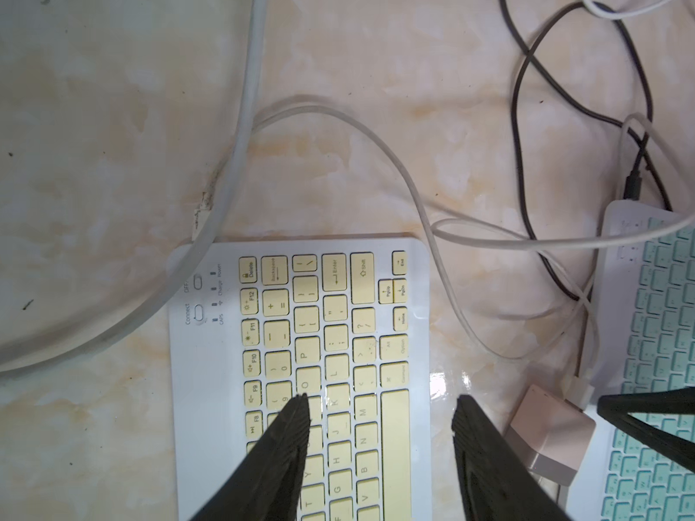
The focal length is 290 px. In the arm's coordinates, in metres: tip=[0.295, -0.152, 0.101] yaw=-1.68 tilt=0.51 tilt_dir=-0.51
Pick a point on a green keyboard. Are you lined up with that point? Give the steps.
Green keyboard: pixel (691, 263)
Spot straight below the gripper: (348, 338)
Offset right in the image ~ 0.270 m
Offset up in the image ~ 0.040 m
Image right, in the arm's axes = (cos(yaw), sin(yaw)) = (cos(-1.68), sin(-1.68)) = (-0.109, -0.994)
Image up, in the arm's axes = (-sin(yaw), cos(yaw)) = (0.994, -0.109)
Move = offset right * image right + offset up * image up = 0.270 * (-0.109, -0.994) + 0.040 * (0.994, -0.109) = (0.010, -0.273) m
Target = tip + move = (0.295, -0.152) + (0.010, -0.273) = (0.305, -0.425) m
Distance to move = sqrt(0.010**2 + (-0.273)**2) = 0.273 m
Lined up (within 0.02 m)? 0.273 >= 0.02, so no
